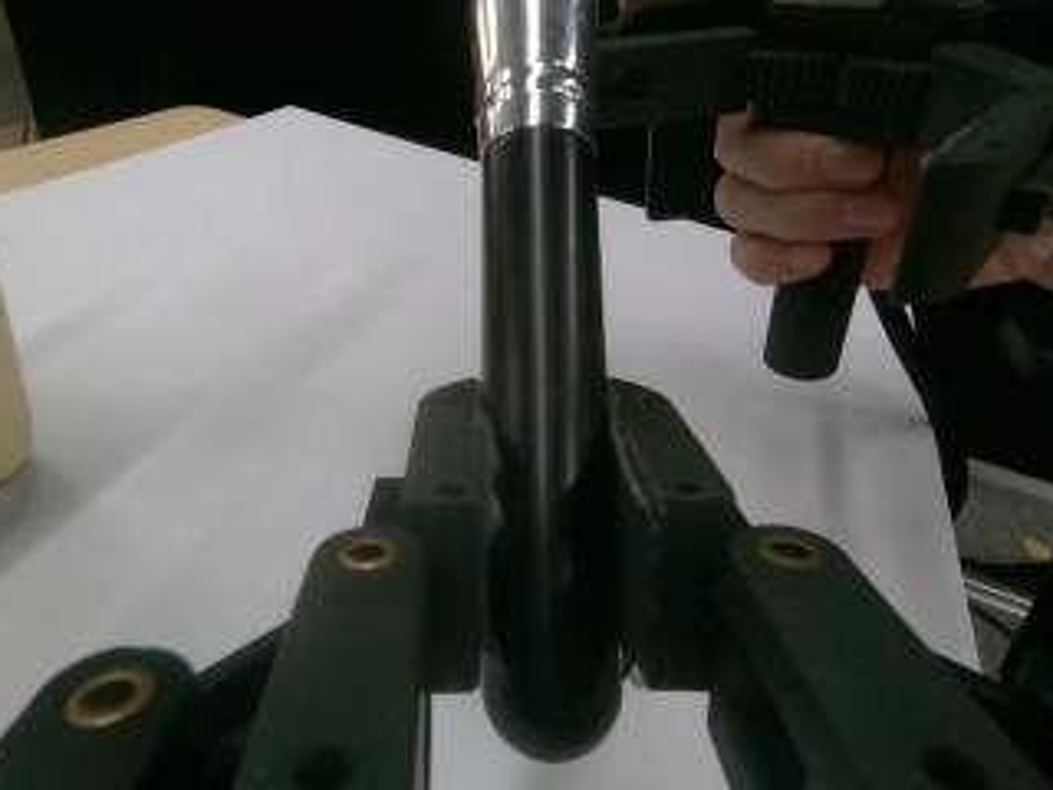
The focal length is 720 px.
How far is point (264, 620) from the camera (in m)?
0.206
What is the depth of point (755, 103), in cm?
18.1
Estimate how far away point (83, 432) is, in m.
0.254
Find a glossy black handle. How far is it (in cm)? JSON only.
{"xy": [811, 304], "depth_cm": 21.8}
